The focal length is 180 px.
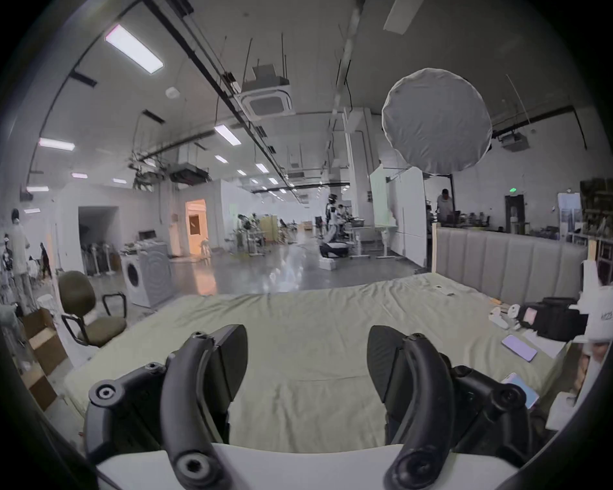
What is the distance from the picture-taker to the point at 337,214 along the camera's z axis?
4.42 m

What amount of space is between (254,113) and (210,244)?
17.763ft

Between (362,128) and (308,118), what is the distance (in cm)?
212.6

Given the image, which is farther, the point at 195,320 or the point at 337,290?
the point at 337,290

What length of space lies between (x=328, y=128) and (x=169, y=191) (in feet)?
23.15

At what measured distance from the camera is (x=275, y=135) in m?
7.17

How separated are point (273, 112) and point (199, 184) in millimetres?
5275

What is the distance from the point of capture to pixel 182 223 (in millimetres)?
6556

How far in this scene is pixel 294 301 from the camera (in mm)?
1039

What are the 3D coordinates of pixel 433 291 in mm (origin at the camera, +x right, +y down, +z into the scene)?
(755, 278, 909)

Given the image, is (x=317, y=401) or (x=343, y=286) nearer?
(x=317, y=401)

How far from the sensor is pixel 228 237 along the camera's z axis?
6.94m

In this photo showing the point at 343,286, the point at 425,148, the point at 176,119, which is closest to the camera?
the point at 425,148

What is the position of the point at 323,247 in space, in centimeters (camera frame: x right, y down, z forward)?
(42.0, 7.1, 445.5)

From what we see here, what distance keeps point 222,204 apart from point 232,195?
2.813 feet

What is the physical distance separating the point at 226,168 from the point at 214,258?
4.11m

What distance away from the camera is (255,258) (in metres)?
5.36

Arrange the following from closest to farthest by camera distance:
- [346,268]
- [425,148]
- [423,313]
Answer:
[423,313]
[425,148]
[346,268]

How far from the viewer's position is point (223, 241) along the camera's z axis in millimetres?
6836

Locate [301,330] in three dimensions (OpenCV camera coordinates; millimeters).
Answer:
(-23, 366, 740)

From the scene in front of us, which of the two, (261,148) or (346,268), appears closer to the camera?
(346,268)

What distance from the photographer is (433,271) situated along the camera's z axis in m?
1.23

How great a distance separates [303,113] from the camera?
5.81 meters
